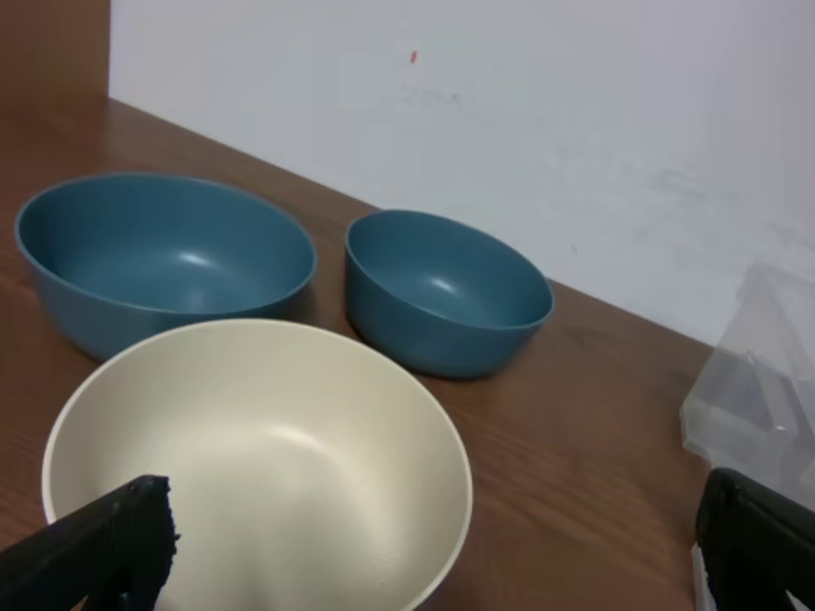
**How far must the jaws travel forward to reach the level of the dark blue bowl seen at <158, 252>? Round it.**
Around 12in to go.

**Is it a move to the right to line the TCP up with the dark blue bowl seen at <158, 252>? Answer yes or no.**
no

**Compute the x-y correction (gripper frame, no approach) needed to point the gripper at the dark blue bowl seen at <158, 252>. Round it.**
Move 8in left and 3in down.

